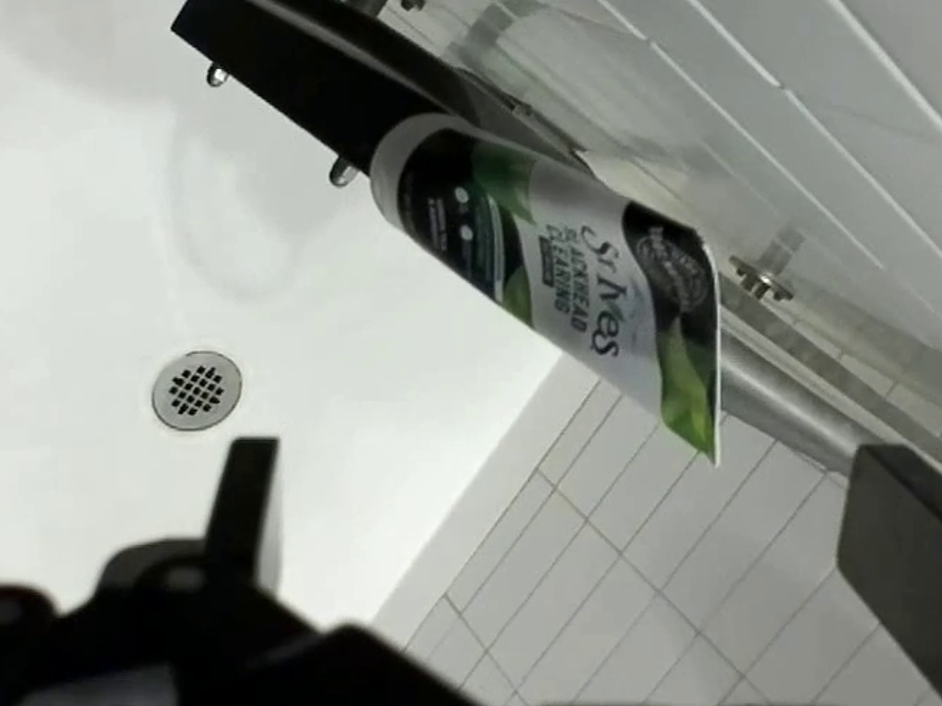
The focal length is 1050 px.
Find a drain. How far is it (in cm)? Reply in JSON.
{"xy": [197, 393], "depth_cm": 136.3}
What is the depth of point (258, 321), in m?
1.356
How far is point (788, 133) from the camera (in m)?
0.425
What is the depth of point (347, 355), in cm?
144.8
